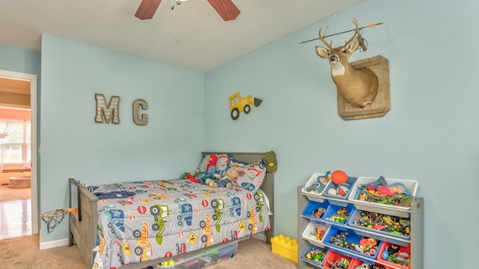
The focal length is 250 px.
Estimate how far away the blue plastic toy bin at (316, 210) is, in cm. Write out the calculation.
Edges: (303, 210), (327, 210)
Actual size ≈ 23.8 cm
Size in pixels = 327 − 303 = 24 px
Distance = focal length × actual size ÷ size in pixels = 250 × 23.8 ÷ 24 = 247.9 cm
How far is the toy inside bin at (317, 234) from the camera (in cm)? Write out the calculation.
Edges: (304, 229), (325, 235)
Actual size ≈ 21.3 cm
Size in pixels = √((325 − 304)² + (235 − 229)²) = 22 px
Distance = focal length × actual size ÷ size in pixels = 250 × 21.3 ÷ 22 = 242.0 cm
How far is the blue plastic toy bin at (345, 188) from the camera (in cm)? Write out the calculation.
Edges: (322, 195), (357, 177)
Actual size ≈ 35.7 cm
Size in pixels = √((357 − 322)² + (195 − 177)²) = 39 px
Distance = focal length × actual size ÷ size in pixels = 250 × 35.7 ÷ 39 = 228.8 cm
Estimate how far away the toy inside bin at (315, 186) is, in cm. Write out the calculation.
Edges: (316, 172), (316, 201)
Actual size ≈ 27.9 cm
Size in pixels = 201 − 172 = 29 px
Distance = focal length × actual size ÷ size in pixels = 250 × 27.9 ÷ 29 = 240.5 cm
